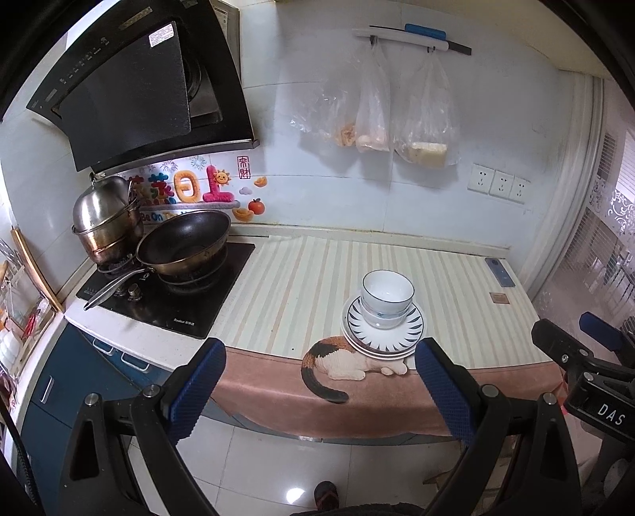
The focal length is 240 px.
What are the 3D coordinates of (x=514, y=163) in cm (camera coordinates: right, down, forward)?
(64.4, -35.0, 55.3)

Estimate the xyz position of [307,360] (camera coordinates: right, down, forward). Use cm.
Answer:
(-2.5, 19.7, 50.1)

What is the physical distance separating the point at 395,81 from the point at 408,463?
1.489 meters

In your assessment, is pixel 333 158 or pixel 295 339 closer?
pixel 295 339

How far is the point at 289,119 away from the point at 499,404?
0.748 metres

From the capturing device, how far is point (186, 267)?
56.2 cm

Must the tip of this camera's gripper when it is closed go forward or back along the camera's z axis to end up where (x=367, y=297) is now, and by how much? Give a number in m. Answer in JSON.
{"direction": "forward", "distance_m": 0.350}

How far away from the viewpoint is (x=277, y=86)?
0.539 m

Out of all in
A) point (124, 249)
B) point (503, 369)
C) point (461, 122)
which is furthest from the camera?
point (124, 249)

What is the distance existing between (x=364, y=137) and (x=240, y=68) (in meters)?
0.429

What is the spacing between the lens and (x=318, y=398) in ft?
1.424

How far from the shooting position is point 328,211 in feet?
2.624

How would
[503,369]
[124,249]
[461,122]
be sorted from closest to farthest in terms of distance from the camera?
[503,369] < [461,122] < [124,249]

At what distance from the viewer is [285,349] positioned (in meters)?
0.523

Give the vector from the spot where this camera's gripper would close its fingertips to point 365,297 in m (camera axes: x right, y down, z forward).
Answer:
(0.094, 0.022, 0.356)

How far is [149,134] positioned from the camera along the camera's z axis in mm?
444

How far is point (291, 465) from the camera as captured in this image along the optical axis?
2.793 feet

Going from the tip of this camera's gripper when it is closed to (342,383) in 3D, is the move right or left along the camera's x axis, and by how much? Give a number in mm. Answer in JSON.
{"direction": "right", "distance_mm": 48}

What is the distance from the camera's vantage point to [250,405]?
478 millimetres

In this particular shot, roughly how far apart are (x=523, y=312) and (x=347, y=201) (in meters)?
0.699

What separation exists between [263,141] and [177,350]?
639 millimetres

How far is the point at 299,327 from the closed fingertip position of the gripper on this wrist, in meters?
0.454

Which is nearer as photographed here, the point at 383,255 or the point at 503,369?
the point at 503,369

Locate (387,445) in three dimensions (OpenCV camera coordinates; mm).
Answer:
(307, 794, 855)

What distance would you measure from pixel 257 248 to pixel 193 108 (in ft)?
1.687

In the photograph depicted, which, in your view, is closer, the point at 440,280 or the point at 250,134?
the point at 250,134

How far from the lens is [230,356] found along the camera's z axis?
500 mm
